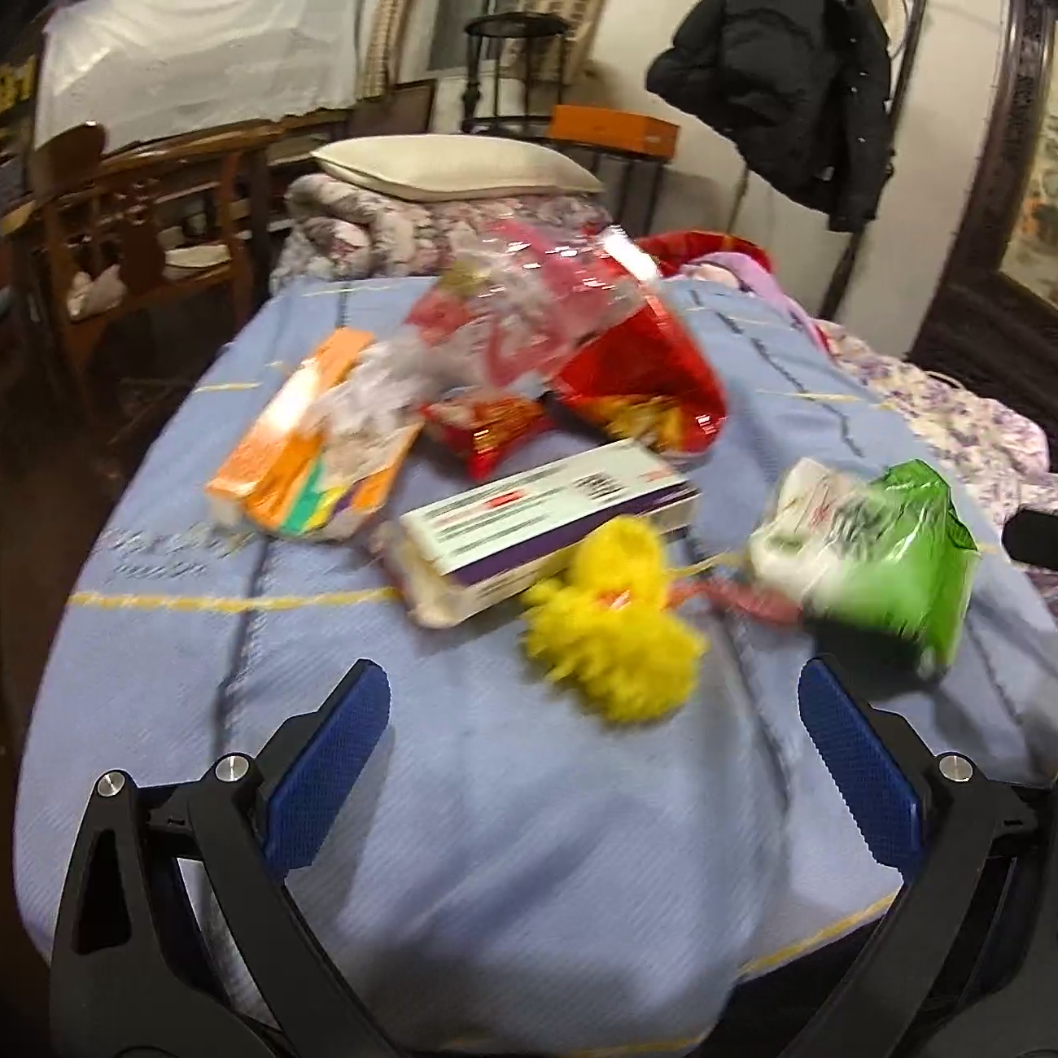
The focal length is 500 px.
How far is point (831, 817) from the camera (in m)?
0.119
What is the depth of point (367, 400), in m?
0.180
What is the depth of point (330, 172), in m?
0.786
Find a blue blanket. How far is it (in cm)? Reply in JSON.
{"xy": [529, 876], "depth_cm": 9.9}
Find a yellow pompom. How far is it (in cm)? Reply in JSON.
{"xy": [605, 630], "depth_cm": 12.9}
